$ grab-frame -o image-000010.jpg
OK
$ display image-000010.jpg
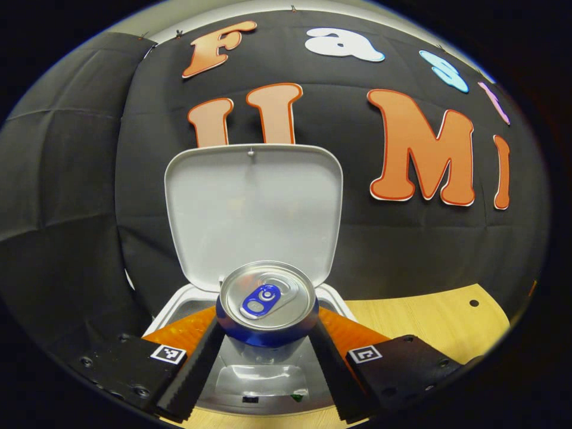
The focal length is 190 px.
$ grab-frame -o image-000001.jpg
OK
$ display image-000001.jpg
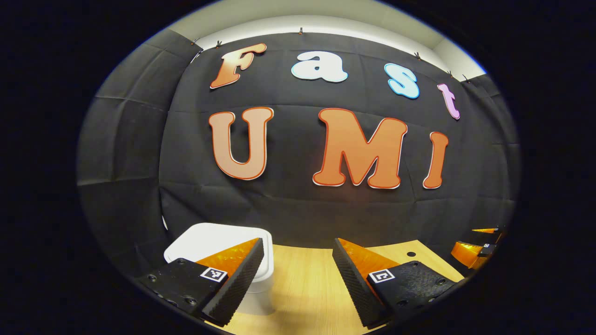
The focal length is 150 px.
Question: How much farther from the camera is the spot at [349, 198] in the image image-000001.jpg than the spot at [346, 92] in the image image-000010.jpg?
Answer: 20.1 centimeters

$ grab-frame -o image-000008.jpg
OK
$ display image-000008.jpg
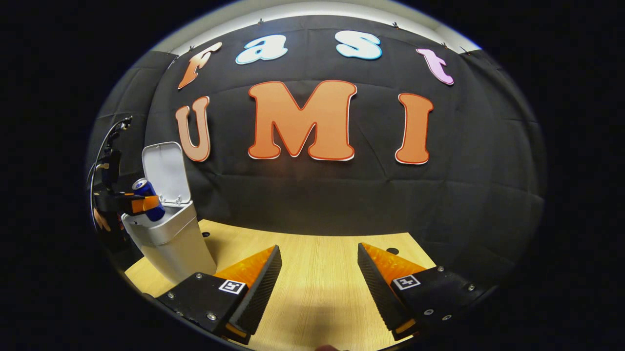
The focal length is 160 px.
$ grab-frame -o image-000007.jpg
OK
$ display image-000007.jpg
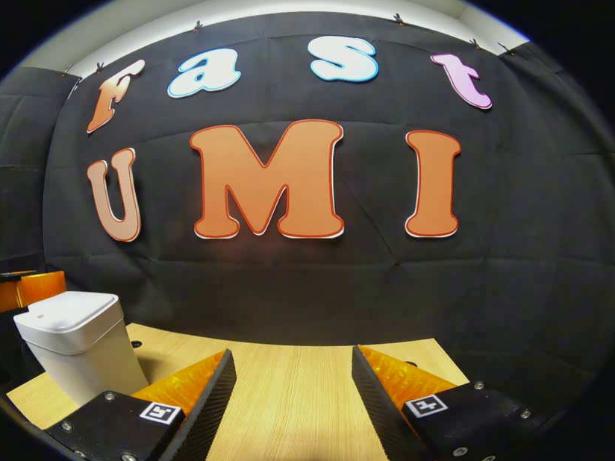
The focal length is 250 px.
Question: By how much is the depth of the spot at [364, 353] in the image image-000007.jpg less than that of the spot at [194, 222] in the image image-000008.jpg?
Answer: 19.0 centimeters

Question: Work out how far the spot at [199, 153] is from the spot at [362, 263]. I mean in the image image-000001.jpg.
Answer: 76.8 centimeters

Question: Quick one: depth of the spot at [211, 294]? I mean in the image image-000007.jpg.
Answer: 59.5 centimeters

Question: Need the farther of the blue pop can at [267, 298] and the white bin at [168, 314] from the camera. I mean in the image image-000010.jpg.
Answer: The white bin

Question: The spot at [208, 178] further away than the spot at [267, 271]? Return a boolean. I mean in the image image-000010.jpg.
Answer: True

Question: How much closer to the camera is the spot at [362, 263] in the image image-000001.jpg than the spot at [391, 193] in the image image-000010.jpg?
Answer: 34.9 centimeters

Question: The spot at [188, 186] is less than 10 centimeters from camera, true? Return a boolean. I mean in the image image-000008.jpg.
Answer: False

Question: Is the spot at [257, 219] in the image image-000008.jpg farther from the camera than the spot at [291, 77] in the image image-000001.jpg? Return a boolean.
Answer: True

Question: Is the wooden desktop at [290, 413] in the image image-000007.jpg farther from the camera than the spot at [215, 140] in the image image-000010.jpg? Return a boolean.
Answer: False

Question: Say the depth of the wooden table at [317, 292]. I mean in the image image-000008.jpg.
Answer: 33.0 centimeters

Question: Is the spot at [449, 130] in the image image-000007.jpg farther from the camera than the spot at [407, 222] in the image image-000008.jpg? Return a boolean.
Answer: False

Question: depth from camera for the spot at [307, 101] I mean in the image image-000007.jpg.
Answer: 49.8 centimeters

